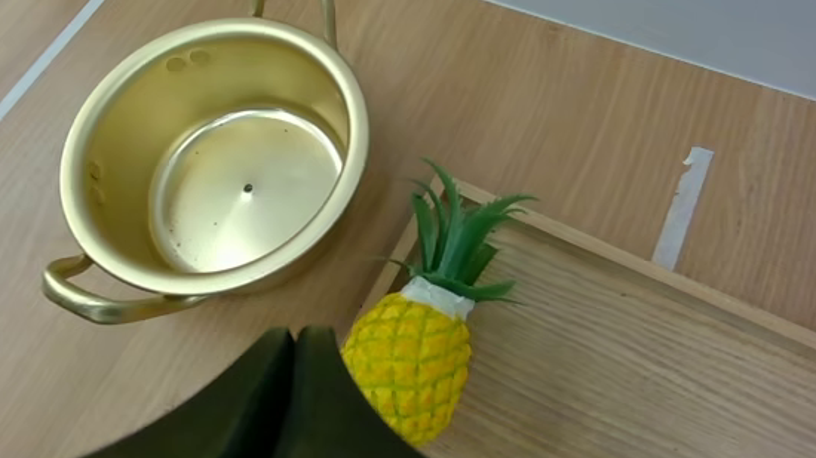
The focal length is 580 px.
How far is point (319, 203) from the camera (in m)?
0.350
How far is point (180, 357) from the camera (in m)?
0.325
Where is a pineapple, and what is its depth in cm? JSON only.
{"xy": [407, 352], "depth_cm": 24.4}
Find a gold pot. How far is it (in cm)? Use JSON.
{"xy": [215, 153], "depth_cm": 37.5}
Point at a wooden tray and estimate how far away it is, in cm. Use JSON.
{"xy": [641, 408], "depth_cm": 27.7}
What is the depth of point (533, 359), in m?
0.292
